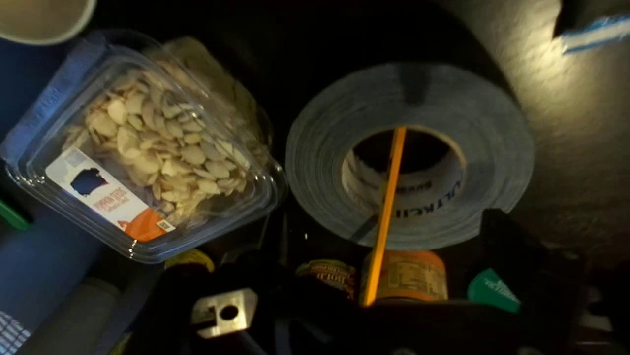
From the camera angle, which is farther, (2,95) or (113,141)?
(2,95)

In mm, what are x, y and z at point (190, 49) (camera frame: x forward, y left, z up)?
(234, 82, 85)

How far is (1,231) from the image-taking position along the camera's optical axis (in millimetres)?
465

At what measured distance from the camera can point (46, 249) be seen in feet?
1.563

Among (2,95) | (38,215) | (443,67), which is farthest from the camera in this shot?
(38,215)

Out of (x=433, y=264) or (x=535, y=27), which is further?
(x=433, y=264)

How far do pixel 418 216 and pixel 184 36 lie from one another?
0.203 metres

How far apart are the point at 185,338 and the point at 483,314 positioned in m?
0.073

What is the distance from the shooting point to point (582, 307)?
8.6 centimetres

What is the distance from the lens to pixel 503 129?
201 millimetres

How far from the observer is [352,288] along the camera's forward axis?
364mm

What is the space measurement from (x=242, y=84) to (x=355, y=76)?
10.5 cm

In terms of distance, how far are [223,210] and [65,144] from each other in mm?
116

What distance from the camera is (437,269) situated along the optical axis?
32.8 centimetres

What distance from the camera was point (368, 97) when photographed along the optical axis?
199 millimetres

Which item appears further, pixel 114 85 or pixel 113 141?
pixel 113 141

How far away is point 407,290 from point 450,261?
0.246ft

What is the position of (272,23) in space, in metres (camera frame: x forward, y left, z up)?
(0.229, 0.029, 0.099)

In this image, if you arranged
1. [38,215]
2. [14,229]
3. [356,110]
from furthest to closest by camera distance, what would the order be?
1. [14,229]
2. [38,215]
3. [356,110]

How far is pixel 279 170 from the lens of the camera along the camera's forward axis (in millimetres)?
233

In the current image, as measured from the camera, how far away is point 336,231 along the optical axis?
282 mm

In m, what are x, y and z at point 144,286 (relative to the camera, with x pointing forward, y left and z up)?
(0.499, 0.238, -0.147)

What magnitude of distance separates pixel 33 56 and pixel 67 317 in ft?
1.120
